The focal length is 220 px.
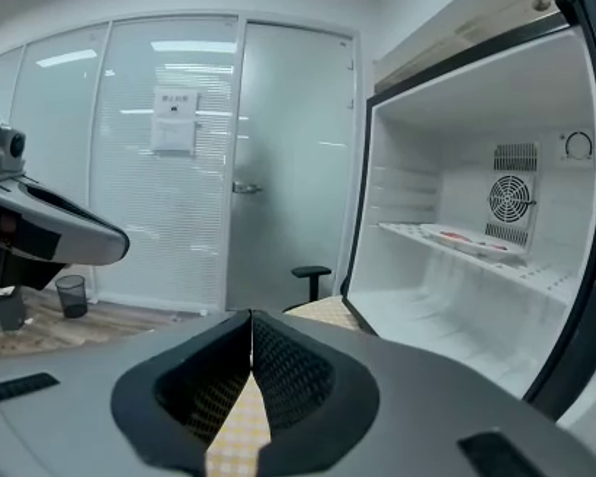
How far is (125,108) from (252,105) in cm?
96.8

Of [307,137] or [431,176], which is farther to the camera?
[307,137]

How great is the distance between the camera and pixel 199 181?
141.6 cm

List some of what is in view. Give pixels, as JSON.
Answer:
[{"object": "plate", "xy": [473, 243]}]

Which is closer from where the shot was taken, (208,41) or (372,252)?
(372,252)

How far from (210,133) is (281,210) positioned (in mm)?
774

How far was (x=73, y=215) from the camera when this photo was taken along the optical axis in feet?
0.32

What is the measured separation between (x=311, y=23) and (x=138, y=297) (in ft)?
8.66

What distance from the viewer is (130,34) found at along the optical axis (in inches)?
37.10

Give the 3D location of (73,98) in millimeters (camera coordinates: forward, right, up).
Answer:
(954, -1746, 1088)

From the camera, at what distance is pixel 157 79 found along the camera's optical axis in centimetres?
112.8

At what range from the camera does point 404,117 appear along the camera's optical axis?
1.282 feet

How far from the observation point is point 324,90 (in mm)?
1483

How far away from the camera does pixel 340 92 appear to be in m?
1.51

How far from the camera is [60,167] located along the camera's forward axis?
1069mm

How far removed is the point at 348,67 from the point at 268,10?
78.3 centimetres

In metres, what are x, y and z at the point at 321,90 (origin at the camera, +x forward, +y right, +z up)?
(1.478, 0.224, 1.116)
